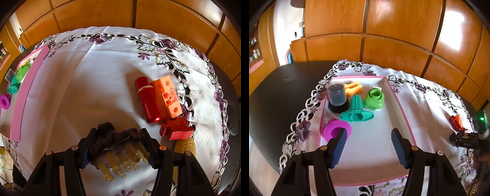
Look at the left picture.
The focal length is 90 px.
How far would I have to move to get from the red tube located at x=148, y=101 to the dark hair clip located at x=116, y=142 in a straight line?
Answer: roughly 0.070 m
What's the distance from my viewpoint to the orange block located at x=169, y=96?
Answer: roughly 0.115 m
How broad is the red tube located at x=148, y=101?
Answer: roughly 0.023 m
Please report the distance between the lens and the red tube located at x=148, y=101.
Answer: roughly 0.122 m
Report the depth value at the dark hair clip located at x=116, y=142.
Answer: roughly 0.083 m
